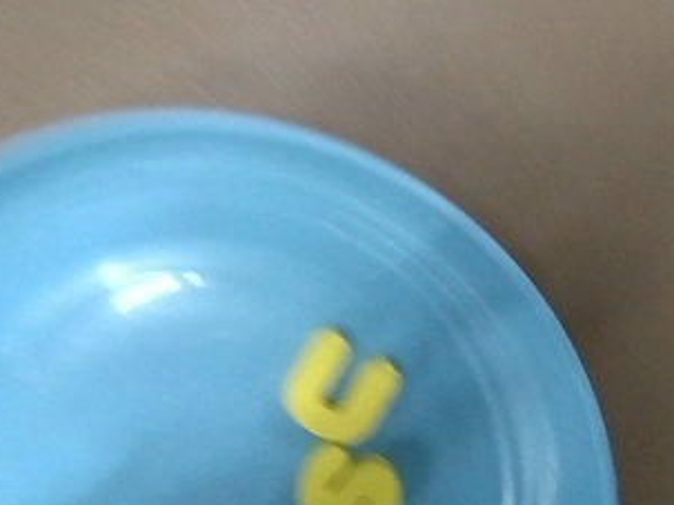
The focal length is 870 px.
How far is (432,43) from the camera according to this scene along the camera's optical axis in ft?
0.69

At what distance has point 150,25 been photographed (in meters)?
0.21

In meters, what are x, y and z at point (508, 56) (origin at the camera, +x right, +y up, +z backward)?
(0.041, 0.047, -0.209)

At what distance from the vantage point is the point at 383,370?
0.679 feet

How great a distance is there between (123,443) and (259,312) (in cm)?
4.9

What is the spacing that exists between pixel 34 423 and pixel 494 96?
0.460 ft

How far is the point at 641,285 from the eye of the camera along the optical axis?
0.22 metres

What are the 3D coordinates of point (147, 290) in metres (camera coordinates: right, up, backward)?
(-0.047, -0.009, -0.210)

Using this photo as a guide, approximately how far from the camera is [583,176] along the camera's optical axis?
21.3 centimetres

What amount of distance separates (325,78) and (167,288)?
0.209ft

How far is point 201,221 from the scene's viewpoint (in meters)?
0.21

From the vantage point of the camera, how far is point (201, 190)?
20.2 centimetres

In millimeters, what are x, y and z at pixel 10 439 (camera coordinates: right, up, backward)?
(-83, -47, -214)

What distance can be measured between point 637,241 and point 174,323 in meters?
0.12

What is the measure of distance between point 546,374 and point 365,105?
7.6 cm

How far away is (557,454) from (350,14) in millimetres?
115

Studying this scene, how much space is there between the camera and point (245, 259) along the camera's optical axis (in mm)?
209

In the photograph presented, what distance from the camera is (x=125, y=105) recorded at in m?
0.21
